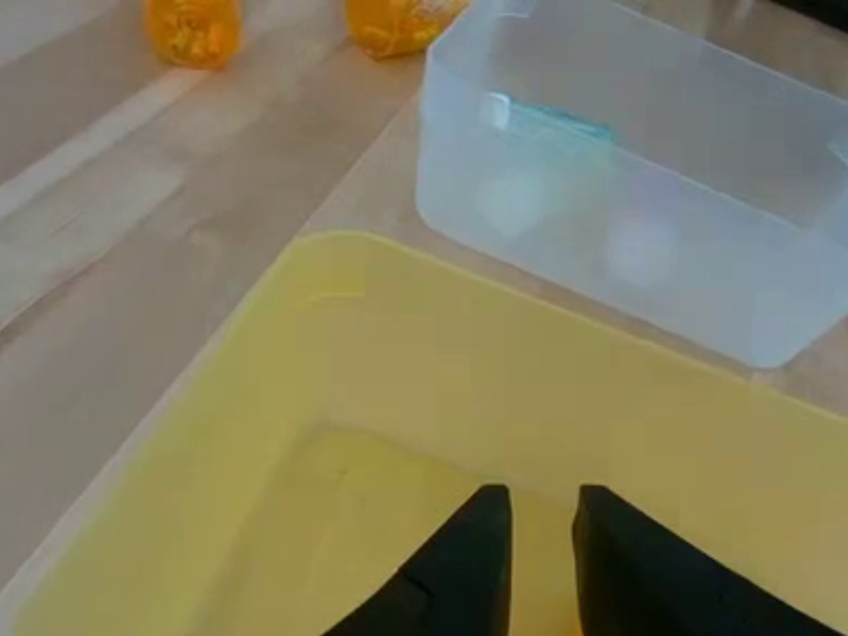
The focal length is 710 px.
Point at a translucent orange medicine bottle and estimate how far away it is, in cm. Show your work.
Position in the image: (191, 44)
Edges: (149, 34), (239, 34)
Size in pixels = 239 − 149 = 90 px
Real size ≈ 3.8 cm
Distance = focal length × real size / size in pixels = 710 × 3.8 / 90 = 30.0 cm
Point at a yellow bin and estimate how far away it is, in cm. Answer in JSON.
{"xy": [398, 383], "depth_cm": 21.2}
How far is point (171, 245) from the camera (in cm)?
25.1
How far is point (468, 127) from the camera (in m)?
0.26
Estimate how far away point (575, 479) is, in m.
0.22
